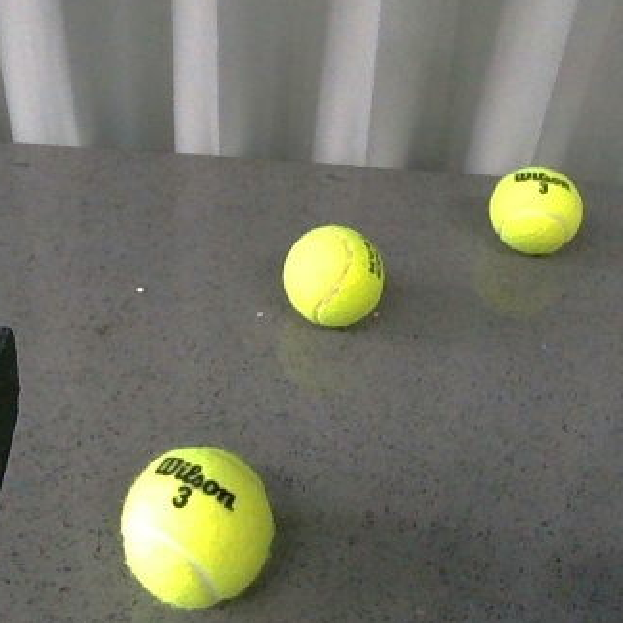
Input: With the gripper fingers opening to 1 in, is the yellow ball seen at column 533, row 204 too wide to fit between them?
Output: yes
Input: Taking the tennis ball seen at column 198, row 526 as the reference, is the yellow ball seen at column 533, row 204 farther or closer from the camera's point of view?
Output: farther
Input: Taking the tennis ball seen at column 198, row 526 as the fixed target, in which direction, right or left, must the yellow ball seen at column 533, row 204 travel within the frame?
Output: left
